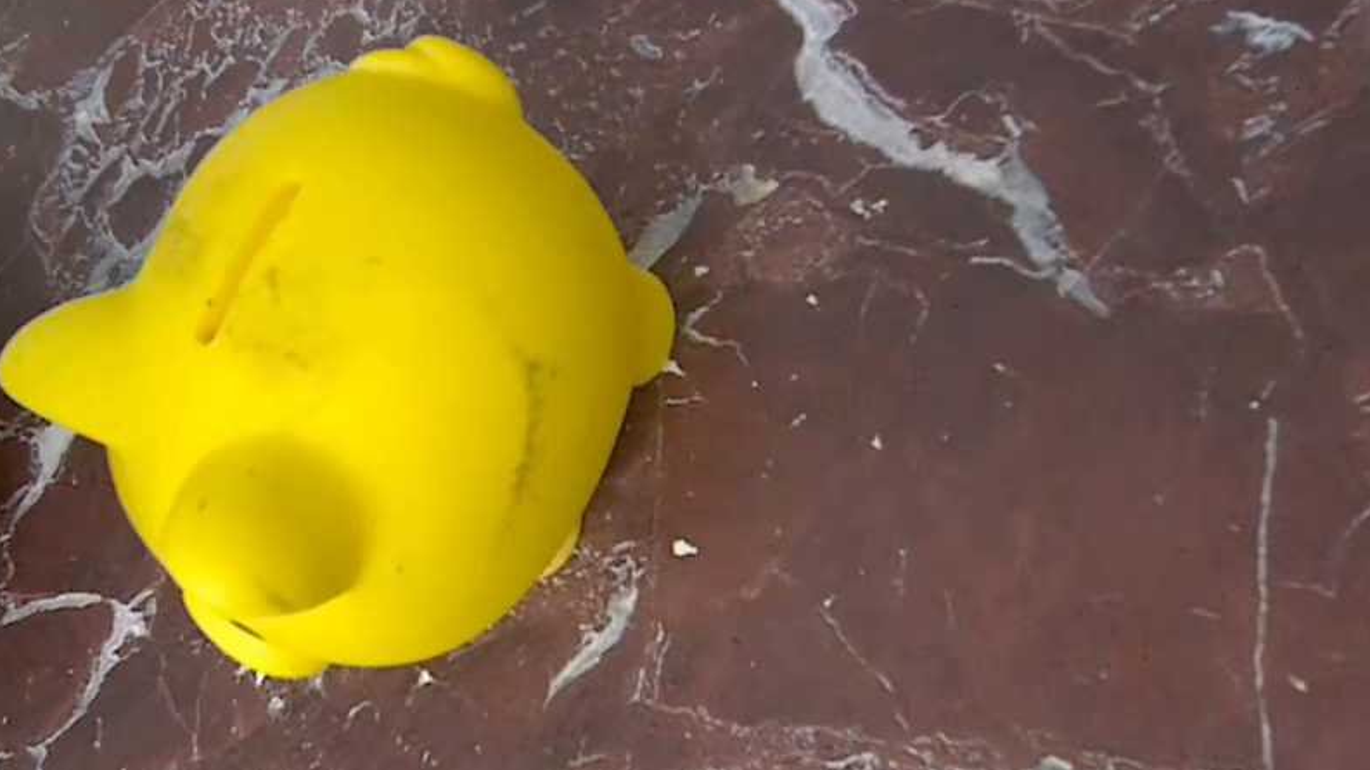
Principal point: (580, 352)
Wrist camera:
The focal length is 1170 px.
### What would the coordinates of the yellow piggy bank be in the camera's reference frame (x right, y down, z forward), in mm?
(-38, 8, 202)

